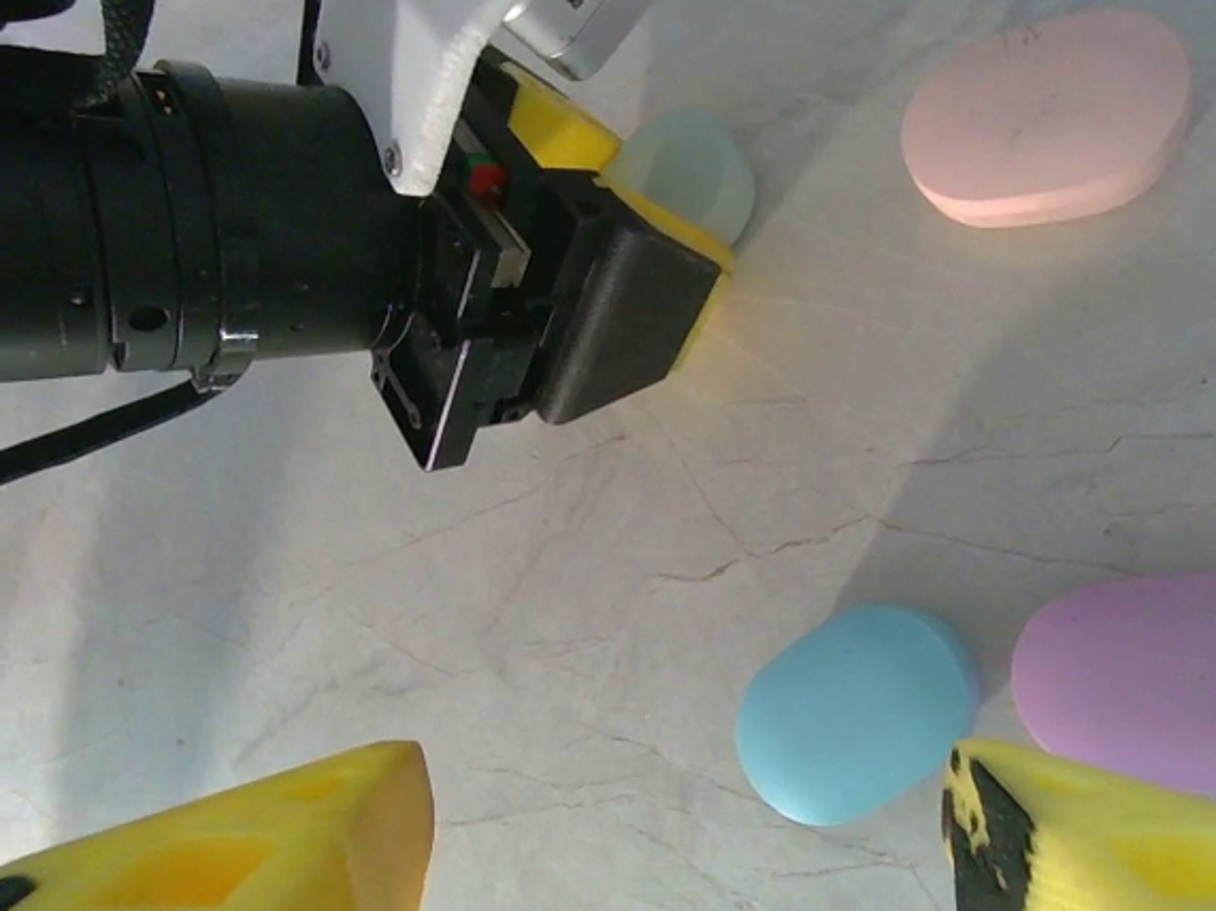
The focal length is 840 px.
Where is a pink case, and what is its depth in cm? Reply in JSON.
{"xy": [1044, 116], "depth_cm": 18.0}
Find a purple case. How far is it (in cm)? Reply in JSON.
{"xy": [1193, 682], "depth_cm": 15.6}
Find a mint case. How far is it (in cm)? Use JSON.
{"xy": [686, 169], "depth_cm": 23.0}
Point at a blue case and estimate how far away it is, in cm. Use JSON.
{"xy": [857, 709], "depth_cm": 19.6}
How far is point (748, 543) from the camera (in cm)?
23.6
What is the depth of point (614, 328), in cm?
19.5
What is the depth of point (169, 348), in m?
0.158
